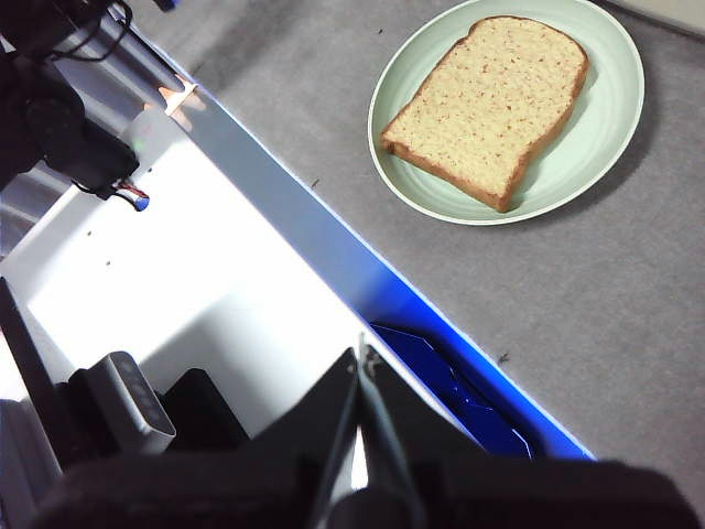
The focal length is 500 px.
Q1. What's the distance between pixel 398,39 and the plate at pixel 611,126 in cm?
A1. 20.6 cm

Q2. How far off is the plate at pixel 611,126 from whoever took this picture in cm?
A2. 35.1 cm

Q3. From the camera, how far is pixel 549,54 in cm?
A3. 36.9 cm

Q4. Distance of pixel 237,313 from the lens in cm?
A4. 42.2 cm

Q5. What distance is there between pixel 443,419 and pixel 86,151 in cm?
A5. 46.2 cm

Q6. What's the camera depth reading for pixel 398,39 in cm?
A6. 45.4 cm

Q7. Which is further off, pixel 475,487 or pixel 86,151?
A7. pixel 86,151

